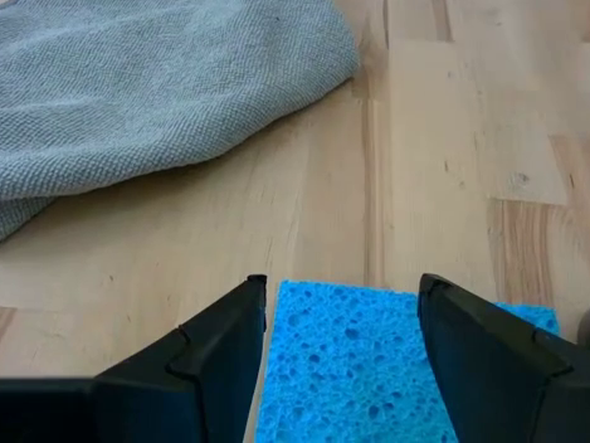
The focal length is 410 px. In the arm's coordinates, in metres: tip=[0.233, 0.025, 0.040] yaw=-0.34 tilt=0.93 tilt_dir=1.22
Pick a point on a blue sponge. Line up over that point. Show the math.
Blue sponge: at (367, 369)
Spot straight below the gripper: (335, 339)
Offset right in the image ≈ 0.011 m
Offset up in the image ≈ -0.011 m
Image right, in the arm's axes = (cos(yaw), sin(yaw)) = (cos(-0.34), sin(-0.34)) = (0.943, -0.333)
Image up, in the arm's axes = (-sin(yaw), cos(yaw)) = (0.333, 0.943)
Move = offset right * image right + offset up * image up = 0.011 * (0.943, -0.333) + (-0.011) * (0.333, 0.943) = (0.007, -0.014) m
Target = tip + move = (0.233, 0.025) + (0.007, -0.014) = (0.240, 0.011) m
Length of the move = sqrt(0.007^2 + (-0.014)^2) = 0.016 m
Lined up to begin with (within 0.02 m)? 0.016 < 0.02, so yes
